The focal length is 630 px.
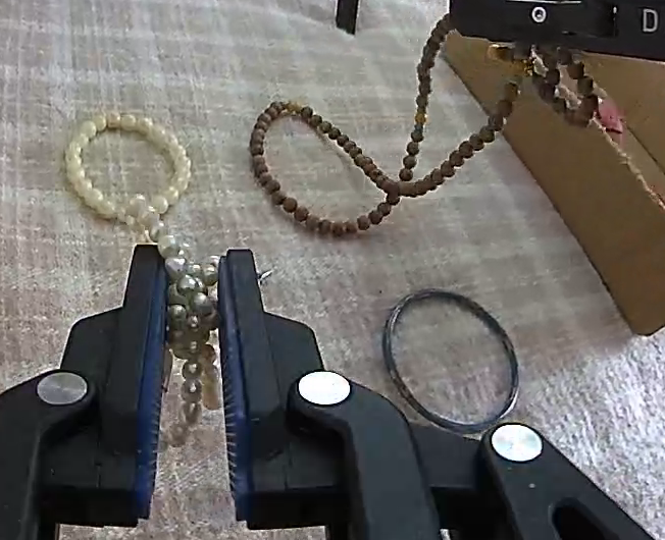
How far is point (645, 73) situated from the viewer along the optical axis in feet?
1.496

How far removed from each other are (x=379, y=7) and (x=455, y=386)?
30.5cm

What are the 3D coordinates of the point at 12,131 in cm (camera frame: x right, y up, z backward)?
(-14.1, 5.8, -24.7)

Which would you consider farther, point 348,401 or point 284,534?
point 284,534

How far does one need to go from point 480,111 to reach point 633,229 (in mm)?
140

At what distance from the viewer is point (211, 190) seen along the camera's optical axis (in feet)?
0.907

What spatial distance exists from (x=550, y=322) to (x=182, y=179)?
0.645 feet

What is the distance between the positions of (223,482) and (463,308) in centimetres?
14.1

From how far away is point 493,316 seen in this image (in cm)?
29.9

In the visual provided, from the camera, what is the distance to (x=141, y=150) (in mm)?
274

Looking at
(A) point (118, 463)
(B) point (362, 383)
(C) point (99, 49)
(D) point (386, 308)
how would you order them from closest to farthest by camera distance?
1. (A) point (118, 463)
2. (B) point (362, 383)
3. (D) point (386, 308)
4. (C) point (99, 49)

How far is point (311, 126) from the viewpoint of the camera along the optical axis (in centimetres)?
32.9

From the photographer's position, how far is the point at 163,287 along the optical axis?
0.108 meters

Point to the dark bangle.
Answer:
(450, 355)

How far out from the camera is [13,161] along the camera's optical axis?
0.786 ft

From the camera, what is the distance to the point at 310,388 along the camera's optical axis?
85 millimetres

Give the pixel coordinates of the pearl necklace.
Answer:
[186,309]

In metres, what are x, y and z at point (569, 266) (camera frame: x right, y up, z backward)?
(0.136, -0.004, -0.344)

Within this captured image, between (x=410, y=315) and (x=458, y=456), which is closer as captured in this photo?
(x=458, y=456)
